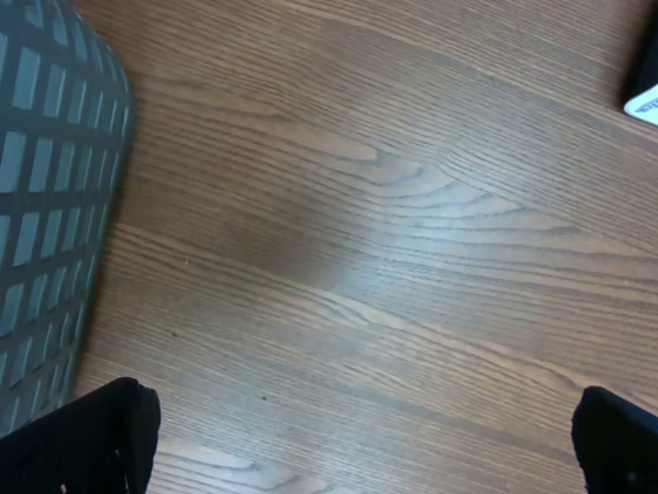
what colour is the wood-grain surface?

The wood-grain surface is brown.

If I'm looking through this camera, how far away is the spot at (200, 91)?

35.3 centimetres

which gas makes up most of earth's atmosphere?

nitrogen

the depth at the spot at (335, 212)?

36.3 centimetres

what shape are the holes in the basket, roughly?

roughly rectangular

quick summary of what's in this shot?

A wrist or gripper camera view of a wood-grain surface with a plastic basket at the left, part of a dark and white object at the top right, and two black gripper fingers at the bottom corners.

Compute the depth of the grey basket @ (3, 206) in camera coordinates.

19.9 centimetres

